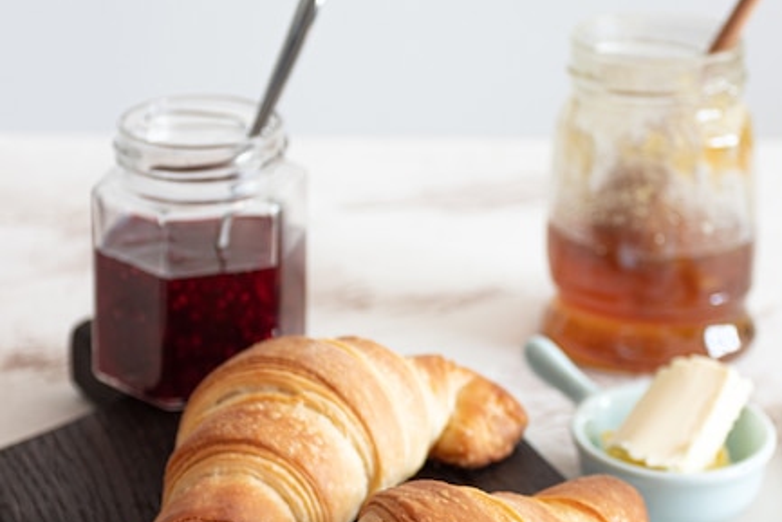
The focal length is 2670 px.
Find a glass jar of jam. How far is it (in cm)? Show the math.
Location: (651, 197)
Edges: (643, 371), (654, 20)
Span in pixels = √((654 − 643)² + (371 − 20)²) = 351 px
Actual span ≈ 12.1 cm
Distance = focal length × actual span / span in pixels = 2670 × 12.1 / 351 = 92.0 cm
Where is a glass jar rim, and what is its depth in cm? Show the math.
Location: (195, 136)
Edges: (114, 138), (284, 136)
Span in pixels = √((284 − 114)² + (138 − 136)²) = 170 px
Actual span ≈ 5.6 cm
Distance = focal length × actual span / span in pixels = 2670 × 5.6 / 170 = 88.0 cm
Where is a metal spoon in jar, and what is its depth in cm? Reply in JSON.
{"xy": [280, 78], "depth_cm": 86.7}
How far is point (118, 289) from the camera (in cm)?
86.8
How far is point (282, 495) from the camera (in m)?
0.756
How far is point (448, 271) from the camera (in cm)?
102.2
